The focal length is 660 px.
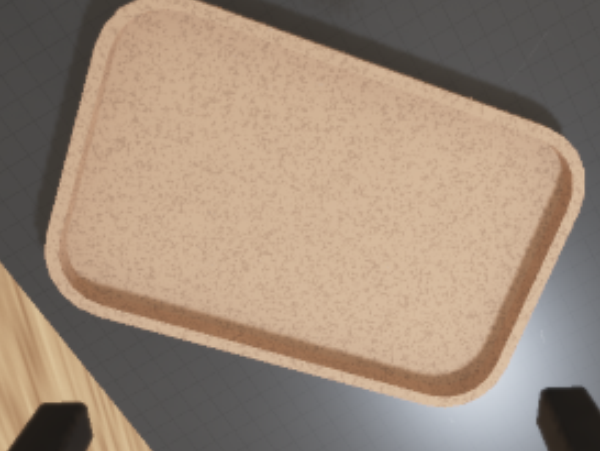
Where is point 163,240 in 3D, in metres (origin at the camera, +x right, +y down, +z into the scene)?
(-0.046, 0.005, 0.232)

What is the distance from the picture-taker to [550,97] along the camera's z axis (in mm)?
220

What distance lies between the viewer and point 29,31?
0.695 ft

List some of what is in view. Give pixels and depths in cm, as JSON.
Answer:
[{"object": "tray", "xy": [306, 205], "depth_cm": 22.8}]

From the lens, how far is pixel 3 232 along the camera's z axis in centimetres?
23.3

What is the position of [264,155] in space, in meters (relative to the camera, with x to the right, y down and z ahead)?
(-0.012, -0.024, 0.222)

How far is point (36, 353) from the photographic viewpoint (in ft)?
0.815

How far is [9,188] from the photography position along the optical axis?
0.749 feet

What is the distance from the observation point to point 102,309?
9.08 inches

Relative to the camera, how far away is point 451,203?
229 mm

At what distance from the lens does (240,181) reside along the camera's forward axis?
0.739ft
